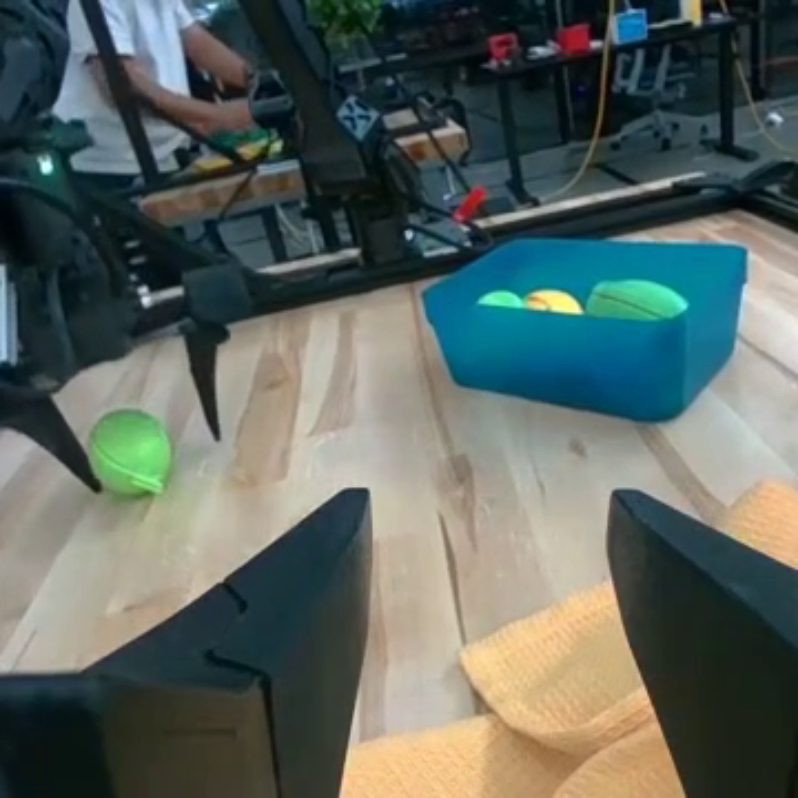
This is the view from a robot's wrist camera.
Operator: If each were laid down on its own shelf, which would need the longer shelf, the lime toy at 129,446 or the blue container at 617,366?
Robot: The blue container.
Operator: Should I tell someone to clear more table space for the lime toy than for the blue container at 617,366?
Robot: No.
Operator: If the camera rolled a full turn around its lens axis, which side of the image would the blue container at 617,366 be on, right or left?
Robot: Right.
